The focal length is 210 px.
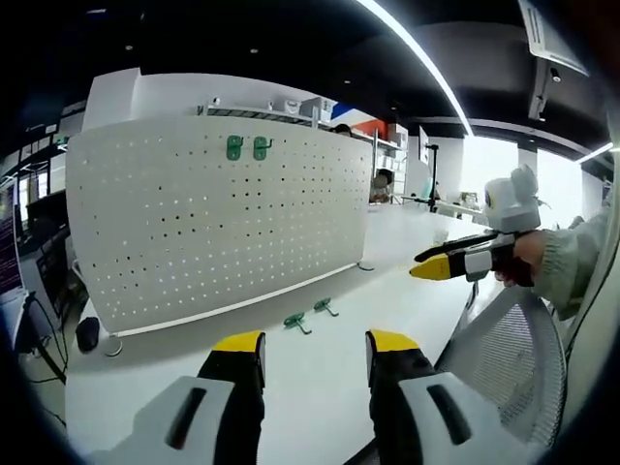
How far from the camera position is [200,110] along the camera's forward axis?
76.96 inches

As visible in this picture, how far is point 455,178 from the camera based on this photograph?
4.225 m

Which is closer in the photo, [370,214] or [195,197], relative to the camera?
[195,197]

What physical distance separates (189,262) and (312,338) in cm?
25.3

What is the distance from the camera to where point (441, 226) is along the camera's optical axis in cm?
123.8

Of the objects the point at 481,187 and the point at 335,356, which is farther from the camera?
the point at 481,187

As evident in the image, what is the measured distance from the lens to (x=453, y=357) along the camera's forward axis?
0.246 metres

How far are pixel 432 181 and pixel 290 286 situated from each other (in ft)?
6.895

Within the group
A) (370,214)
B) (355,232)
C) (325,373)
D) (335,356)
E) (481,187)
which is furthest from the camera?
(481,187)

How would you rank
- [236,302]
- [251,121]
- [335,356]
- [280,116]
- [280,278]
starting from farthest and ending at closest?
[280,116] → [280,278] → [236,302] → [251,121] → [335,356]

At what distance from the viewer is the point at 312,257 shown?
0.498 metres

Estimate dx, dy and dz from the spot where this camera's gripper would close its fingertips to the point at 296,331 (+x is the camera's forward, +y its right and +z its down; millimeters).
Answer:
(219, -28, 122)

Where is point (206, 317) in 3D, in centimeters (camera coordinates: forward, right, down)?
(35.0, -21.4, 16.2)

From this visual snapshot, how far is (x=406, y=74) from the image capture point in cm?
223.8

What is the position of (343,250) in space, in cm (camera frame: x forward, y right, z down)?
(56.9, 8.3, 3.8)

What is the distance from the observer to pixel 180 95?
5.776 ft

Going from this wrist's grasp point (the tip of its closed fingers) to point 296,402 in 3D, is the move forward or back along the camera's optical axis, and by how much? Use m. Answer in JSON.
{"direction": "forward", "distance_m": 0.079}

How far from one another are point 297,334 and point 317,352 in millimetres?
54

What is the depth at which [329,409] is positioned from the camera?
0.194 m

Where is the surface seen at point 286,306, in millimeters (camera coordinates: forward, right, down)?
(415, -58, 148)

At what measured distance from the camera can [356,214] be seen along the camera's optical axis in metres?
0.567

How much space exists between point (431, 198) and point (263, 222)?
6.996ft

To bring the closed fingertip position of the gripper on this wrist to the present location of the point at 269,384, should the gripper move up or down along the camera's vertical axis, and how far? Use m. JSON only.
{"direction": "down", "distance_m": 0.157}

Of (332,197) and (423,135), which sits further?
(423,135)

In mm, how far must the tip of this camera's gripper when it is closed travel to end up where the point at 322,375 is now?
199

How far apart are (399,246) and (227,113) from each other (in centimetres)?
241.7

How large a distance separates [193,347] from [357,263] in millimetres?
514
